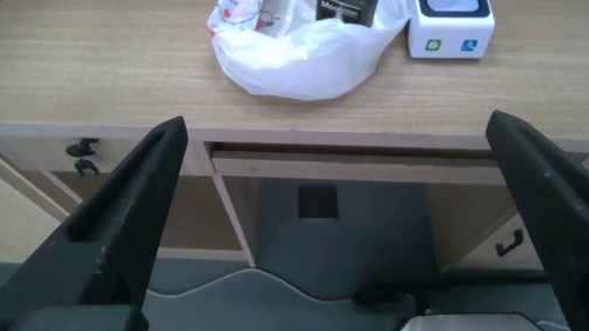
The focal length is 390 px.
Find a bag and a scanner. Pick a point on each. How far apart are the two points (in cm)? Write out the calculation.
Bag: at (299, 31), depth ≈ 41.8 cm
Scanner: at (451, 11), depth ≈ 47.3 cm
Difference across the image ≈ 18.9 cm
Depth difference = 47.3 - 41.8 = 5.5 cm
Straight-line distance = √(difference across the image² + depth difference²) = √(18.9² + 5.5²) = 19.7 cm
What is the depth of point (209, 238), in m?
0.999
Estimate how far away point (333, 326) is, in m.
0.993
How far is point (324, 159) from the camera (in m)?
0.534
